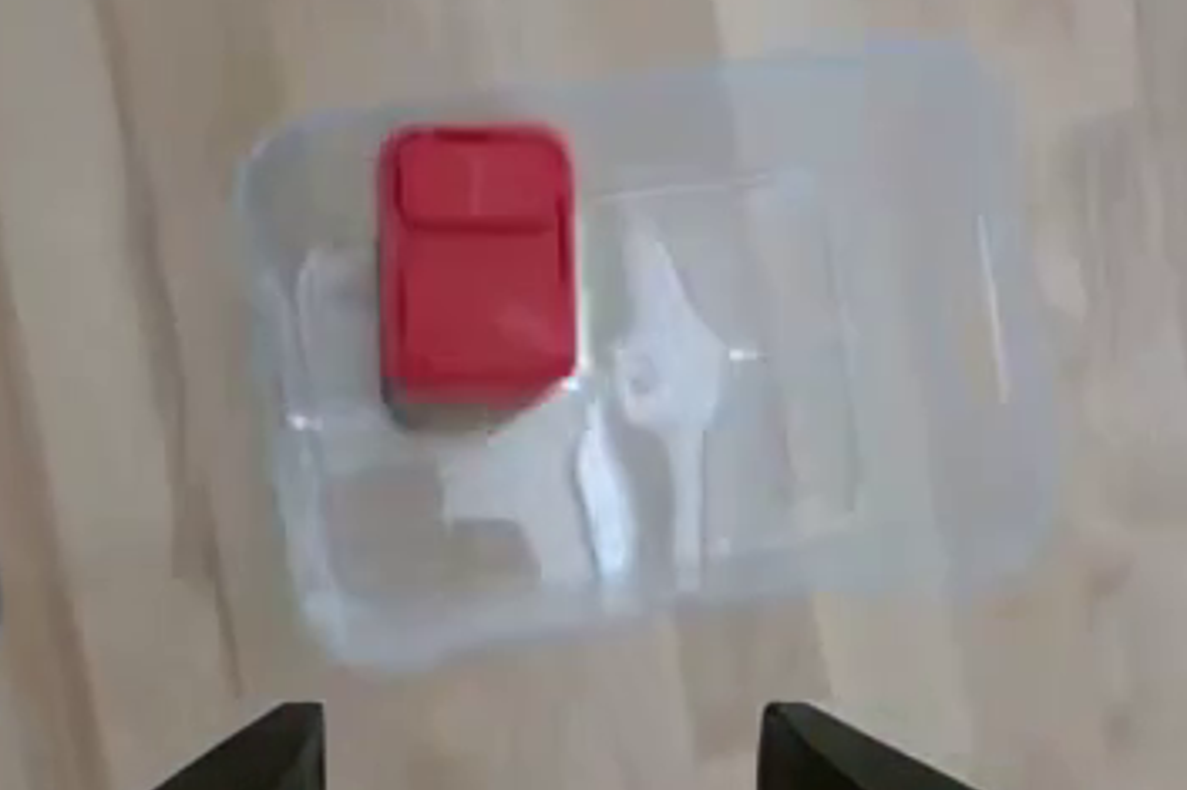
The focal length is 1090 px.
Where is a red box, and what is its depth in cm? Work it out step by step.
Pixel: (479, 263)
Edge pixels: (378, 274), (573, 268)
Size in the image = √((573 − 378)² + (274 − 268)²) = 195 px
Physical size ≈ 4.7 cm
Depth = focal length × physical size ÷ size in the image = 1090 × 4.7 ÷ 195 = 26.3 cm
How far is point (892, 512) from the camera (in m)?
0.359
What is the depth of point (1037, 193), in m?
0.357
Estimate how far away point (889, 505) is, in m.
0.359
